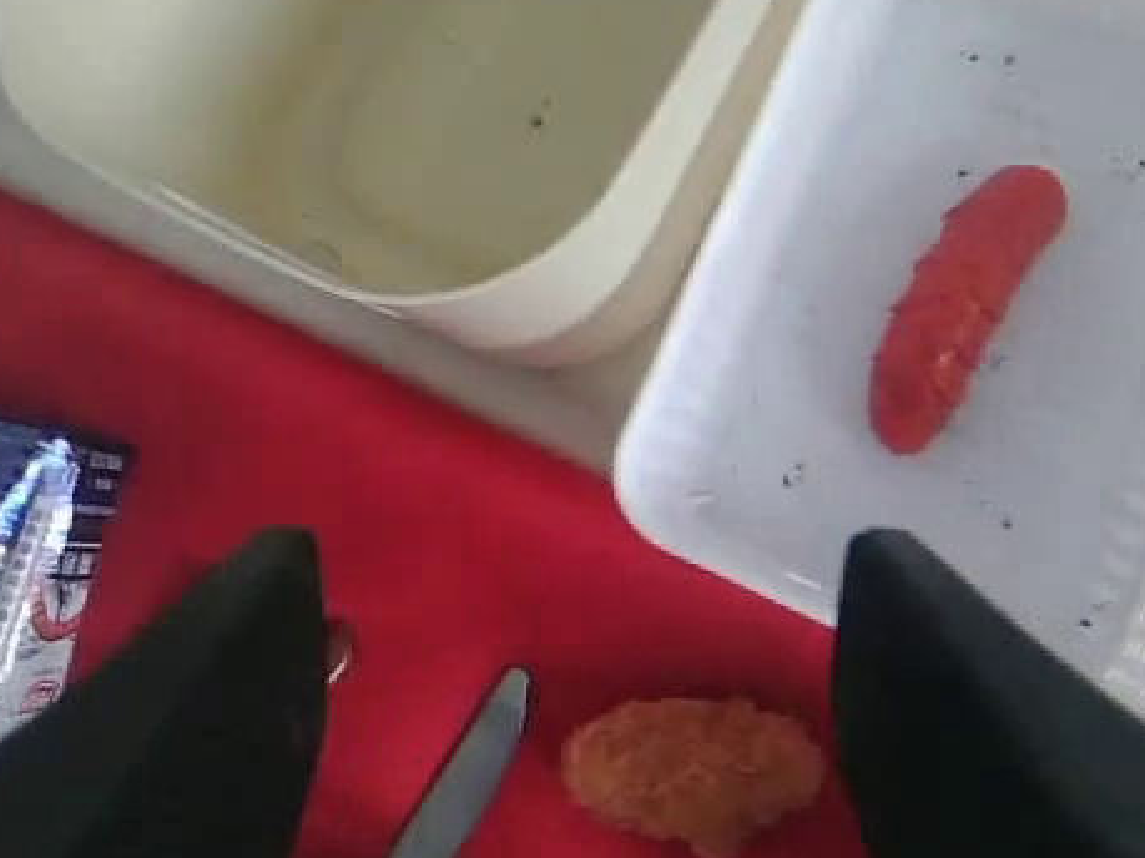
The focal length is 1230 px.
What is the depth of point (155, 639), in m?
0.093
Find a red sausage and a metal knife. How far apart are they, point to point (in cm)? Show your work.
Red sausage: at (956, 300), depth ≈ 35.2 cm
Metal knife: at (457, 799), depth ≈ 37.0 cm
Gap in the image plane ≈ 20.8 cm
Depth gap = 37.0 − 35.2 = 1.8 cm
Total distance = √(gap in the image plane² + depth gap²) = √(20.8² + 1.8²) = 20.9 cm
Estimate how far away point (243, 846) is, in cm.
9.5
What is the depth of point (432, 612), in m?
0.384
